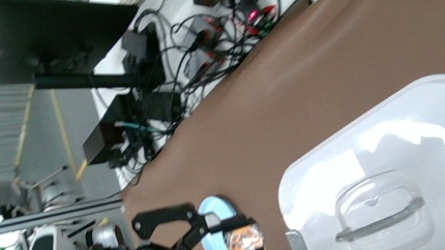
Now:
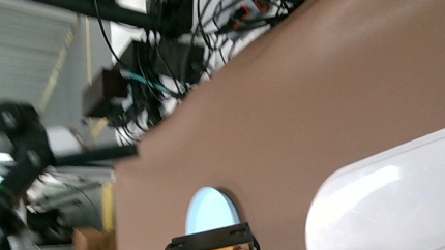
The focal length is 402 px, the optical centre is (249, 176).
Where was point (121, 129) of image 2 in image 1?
[123, 168]
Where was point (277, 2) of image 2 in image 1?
[229, 57]
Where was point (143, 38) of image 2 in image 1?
[128, 93]
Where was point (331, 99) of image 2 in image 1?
[280, 118]
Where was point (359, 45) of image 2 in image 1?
[289, 82]
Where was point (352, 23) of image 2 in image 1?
[281, 67]
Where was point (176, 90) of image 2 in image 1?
[164, 128]
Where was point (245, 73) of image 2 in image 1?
[217, 109]
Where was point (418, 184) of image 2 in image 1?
[326, 165]
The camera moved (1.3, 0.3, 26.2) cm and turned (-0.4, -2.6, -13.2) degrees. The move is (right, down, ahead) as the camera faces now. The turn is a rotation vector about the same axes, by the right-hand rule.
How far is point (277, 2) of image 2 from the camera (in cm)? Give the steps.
In image 1: (229, 57)
Lens distortion: small
With the camera's turn undone = (229, 57) rotated by (0.4, 2.6, 13.2) degrees = (275, 55)
Shift in y = 55 - 2 = 53 px
Pixels from centre = 55 - 176 = -121 px
Depth = (focal length × move down - pixels from centre × move ahead) / shift = (402 × 0.3 - (-121) × 26.2) / 53 = (120.6 - (-3170.2)) / 53 = 3290.8 / 53 = 62.1 cm
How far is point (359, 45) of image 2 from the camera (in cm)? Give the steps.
In image 1: (289, 82)
Lens distortion: small
With the camera's turn undone = (289, 82) rotated by (0.4, 2.6, 13.2) degrees = (328, 92)
Shift in y = 92 - 45 = 47 px
Pixels from centre = 92 - 176 = -84 px
Depth = (focal length × move down - pixels from centre × move ahead) / shift = (402 × 0.3 - (-84) × 26.2) / 47 = (120.6 - (-2200.8)) / 47 = 2321.4 / 47 = 49.4 cm
